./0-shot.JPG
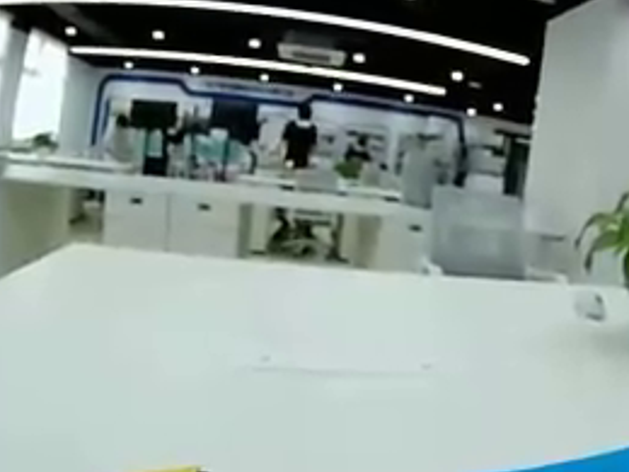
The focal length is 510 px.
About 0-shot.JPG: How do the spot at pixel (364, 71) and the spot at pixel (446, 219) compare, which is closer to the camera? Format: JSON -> {"result": "spot at pixel (446, 219)"}
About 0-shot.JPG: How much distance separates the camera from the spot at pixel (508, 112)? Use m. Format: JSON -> {"result_m": 5.01}
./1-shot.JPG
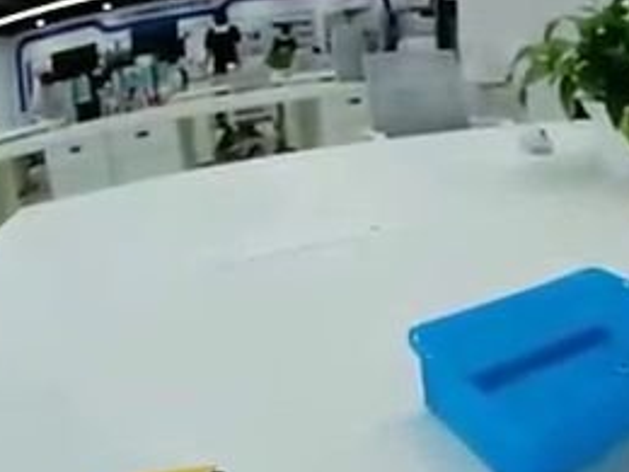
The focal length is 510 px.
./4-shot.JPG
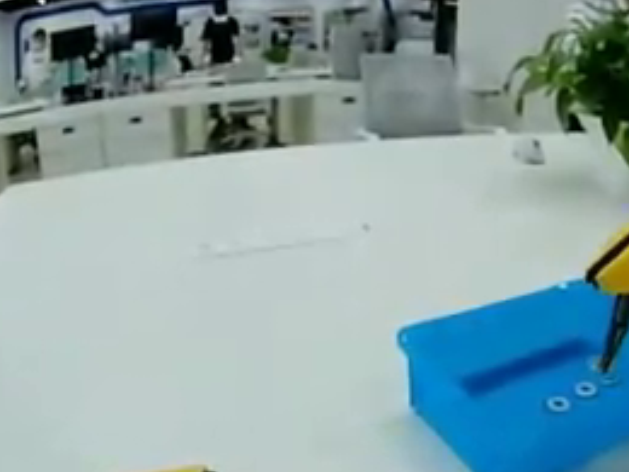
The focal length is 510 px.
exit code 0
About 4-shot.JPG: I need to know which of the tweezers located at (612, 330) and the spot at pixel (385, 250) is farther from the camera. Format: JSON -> {"result": "spot at pixel (385, 250)"}
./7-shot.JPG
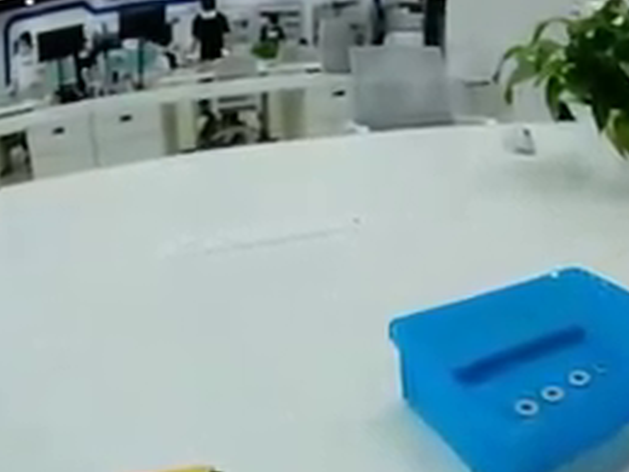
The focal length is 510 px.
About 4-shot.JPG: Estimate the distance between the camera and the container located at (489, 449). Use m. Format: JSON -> {"result_m": 0.23}
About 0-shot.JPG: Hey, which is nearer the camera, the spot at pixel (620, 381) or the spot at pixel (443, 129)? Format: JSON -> {"result": "spot at pixel (620, 381)"}
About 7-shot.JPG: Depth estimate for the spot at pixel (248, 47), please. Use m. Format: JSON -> {"result_m": 5.21}
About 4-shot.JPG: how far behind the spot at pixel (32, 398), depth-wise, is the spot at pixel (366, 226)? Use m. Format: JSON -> {"result_m": 0.31}
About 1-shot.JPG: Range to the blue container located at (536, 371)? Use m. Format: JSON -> {"result_m": 0.32}
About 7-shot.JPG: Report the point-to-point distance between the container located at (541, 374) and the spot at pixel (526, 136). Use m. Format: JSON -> {"result_m": 0.77}
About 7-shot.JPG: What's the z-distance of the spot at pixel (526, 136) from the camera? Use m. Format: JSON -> {"result_m": 0.97}
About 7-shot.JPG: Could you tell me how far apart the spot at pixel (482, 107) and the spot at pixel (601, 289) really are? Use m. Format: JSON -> {"result_m": 2.68}
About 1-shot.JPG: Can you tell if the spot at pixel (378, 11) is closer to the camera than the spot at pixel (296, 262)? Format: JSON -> {"result": false}
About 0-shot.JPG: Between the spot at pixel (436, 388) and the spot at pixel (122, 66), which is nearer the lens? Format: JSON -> {"result": "spot at pixel (436, 388)"}
